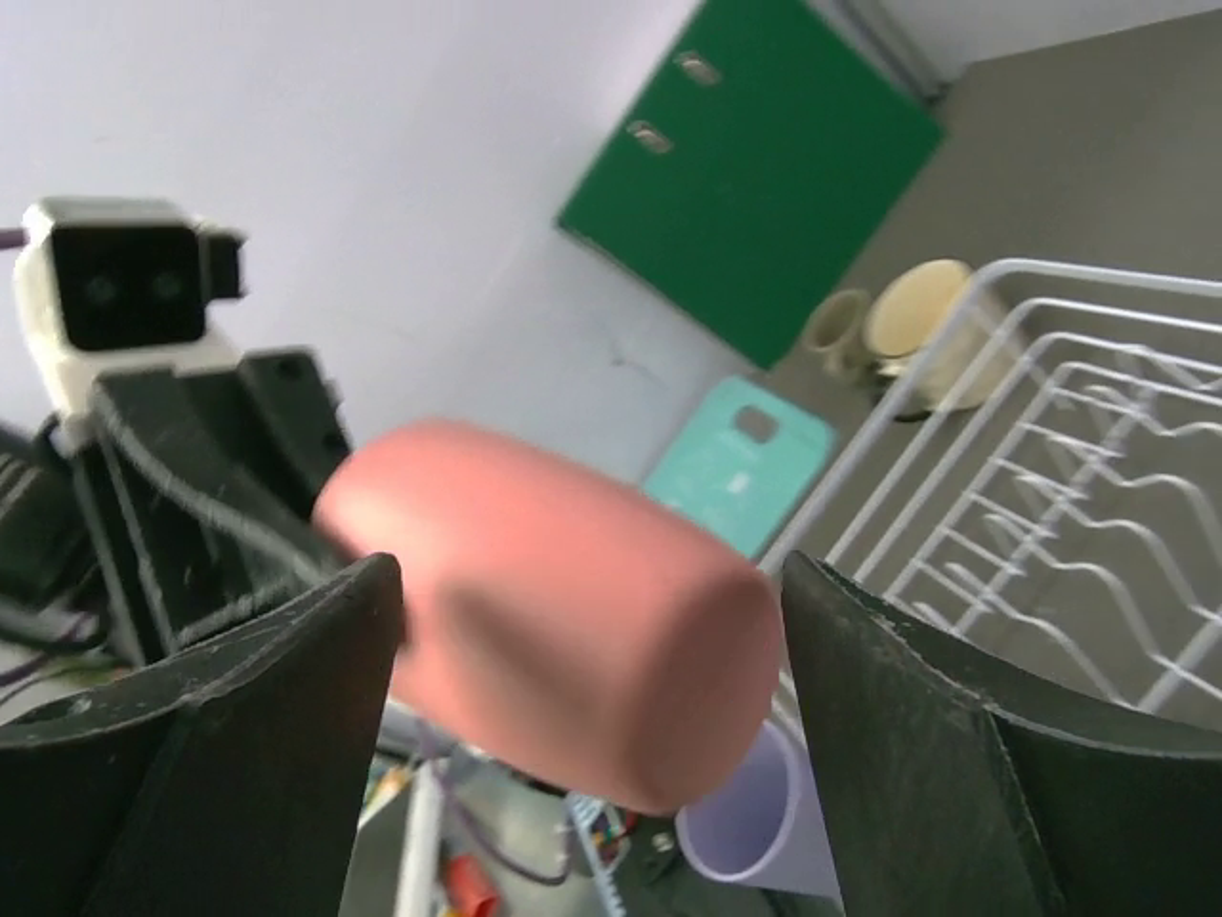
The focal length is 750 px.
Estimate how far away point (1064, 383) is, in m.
0.517
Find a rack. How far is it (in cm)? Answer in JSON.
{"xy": [1041, 524], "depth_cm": 47.2}
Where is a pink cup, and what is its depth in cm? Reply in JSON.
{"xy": [596, 640], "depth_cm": 13.5}
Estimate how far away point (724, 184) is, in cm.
75.0
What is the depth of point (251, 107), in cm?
68.7
